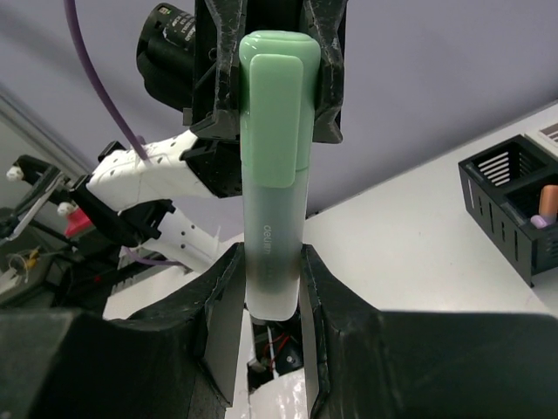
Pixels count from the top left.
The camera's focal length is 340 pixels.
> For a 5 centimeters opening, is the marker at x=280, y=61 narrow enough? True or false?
true
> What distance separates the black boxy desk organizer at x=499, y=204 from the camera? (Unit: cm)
approx. 49.8 centimeters
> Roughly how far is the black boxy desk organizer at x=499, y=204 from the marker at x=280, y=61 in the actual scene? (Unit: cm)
approx. 51.5 centimeters
